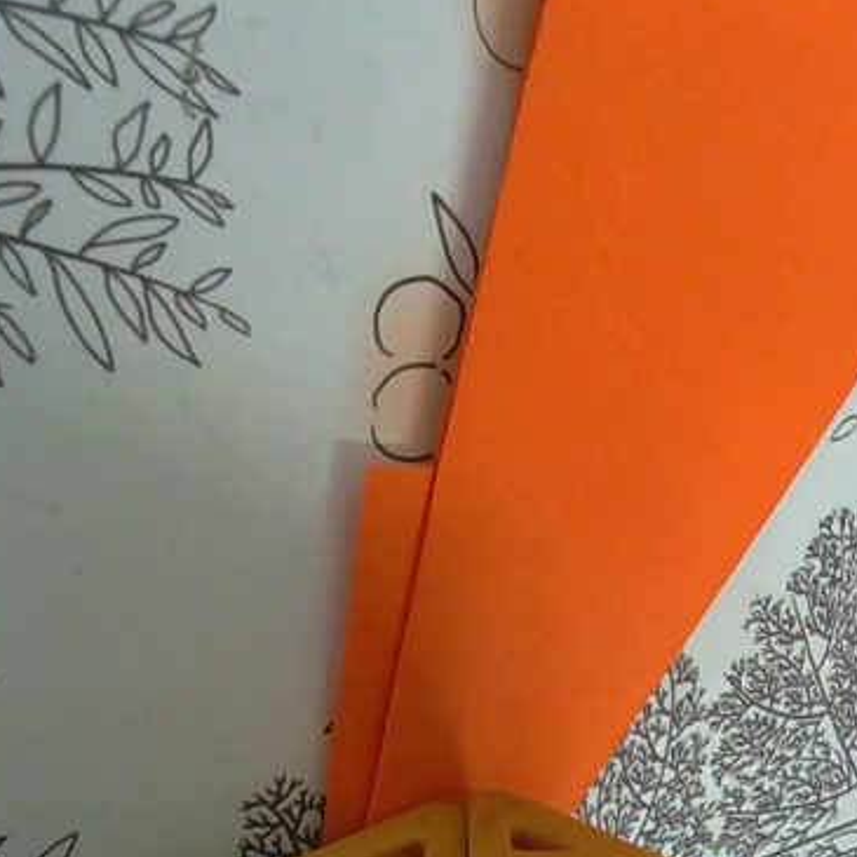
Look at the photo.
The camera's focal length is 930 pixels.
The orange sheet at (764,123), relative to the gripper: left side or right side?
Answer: Right
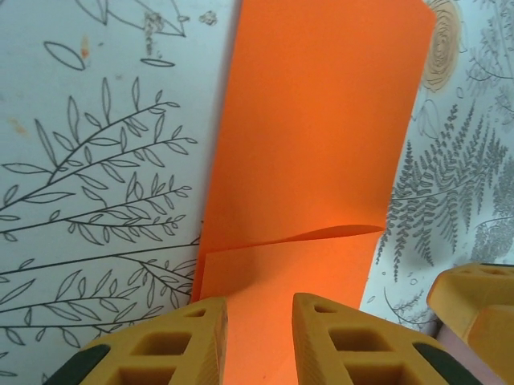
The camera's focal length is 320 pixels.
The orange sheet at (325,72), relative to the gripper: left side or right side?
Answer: Right
